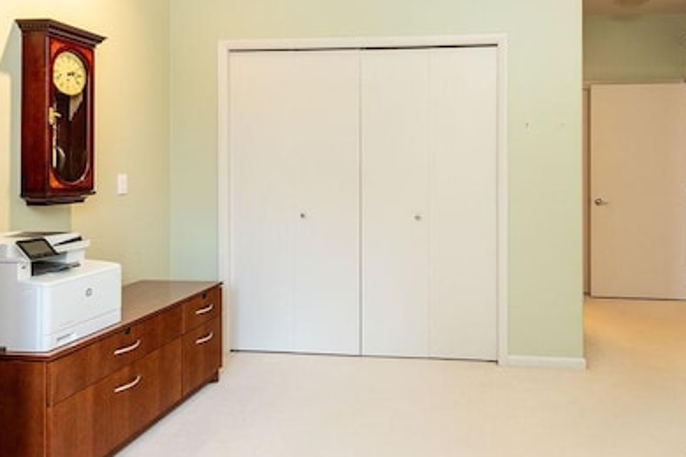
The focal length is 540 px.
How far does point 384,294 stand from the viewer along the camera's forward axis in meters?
3.57

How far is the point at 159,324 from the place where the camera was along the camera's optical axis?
2807 millimetres

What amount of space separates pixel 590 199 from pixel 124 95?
3.99 m

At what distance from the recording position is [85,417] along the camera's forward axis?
235cm

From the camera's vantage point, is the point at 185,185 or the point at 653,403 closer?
the point at 653,403

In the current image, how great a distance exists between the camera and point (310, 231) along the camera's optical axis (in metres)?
3.64

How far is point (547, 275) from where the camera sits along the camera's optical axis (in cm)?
323

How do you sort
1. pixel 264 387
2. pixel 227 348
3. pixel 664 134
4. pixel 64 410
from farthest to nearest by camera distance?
pixel 664 134 > pixel 227 348 > pixel 264 387 > pixel 64 410

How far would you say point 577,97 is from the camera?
3054 mm

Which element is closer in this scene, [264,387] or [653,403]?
[653,403]

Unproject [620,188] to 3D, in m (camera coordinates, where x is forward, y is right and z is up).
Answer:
(4.80, 2.64, 0.37)

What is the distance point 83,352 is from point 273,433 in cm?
91

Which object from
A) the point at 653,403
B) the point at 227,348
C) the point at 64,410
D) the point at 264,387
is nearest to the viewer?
the point at 64,410

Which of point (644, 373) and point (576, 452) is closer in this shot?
point (576, 452)

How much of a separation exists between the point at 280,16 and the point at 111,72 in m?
1.05

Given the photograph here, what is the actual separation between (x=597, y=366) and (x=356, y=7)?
8.92 feet

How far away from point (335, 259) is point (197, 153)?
1147 millimetres

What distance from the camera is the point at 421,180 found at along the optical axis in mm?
3419

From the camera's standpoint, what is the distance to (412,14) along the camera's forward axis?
3.27 m

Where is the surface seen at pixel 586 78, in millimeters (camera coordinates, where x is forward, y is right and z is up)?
(4787, 2335, 1437)

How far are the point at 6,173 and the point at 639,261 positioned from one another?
190 inches

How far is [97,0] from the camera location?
3.06 meters

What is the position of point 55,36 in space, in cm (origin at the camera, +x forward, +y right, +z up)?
(261, -128, 89)
